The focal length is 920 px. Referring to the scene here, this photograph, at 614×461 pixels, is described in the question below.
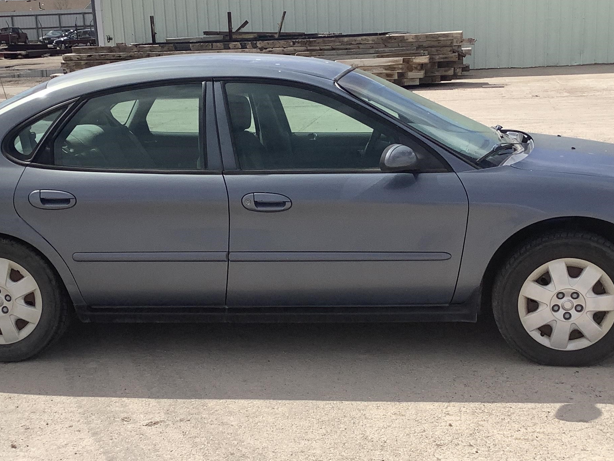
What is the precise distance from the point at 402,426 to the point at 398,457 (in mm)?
290

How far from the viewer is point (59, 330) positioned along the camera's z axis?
462 centimetres

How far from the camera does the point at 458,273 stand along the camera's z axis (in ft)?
14.3

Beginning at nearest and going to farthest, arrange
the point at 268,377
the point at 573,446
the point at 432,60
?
the point at 573,446 → the point at 268,377 → the point at 432,60

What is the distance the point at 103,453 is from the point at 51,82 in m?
2.10

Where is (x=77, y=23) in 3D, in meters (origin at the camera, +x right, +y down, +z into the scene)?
(-19.83, -17.86, 80.52)

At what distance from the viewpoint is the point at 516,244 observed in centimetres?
437

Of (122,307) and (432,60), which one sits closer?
(122,307)

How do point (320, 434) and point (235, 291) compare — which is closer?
point (320, 434)

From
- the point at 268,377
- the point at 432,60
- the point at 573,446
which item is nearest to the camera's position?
the point at 573,446

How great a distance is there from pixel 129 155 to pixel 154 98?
0.33m

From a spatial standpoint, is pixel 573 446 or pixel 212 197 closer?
pixel 573 446

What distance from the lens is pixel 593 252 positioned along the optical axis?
425 cm

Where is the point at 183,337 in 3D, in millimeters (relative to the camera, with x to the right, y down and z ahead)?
(-671, 581, 4992)

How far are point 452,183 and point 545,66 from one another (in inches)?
963

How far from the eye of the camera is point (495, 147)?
186 inches

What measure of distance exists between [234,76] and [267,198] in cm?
67

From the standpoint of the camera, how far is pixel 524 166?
4.42 meters

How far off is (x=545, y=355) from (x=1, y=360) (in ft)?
8.81

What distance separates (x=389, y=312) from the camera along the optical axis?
14.6ft

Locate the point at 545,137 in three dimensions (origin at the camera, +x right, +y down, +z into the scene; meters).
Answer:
(1.37, -0.53, 5.32)

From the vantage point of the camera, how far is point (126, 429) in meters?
3.85

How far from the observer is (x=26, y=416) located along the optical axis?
13.2 ft
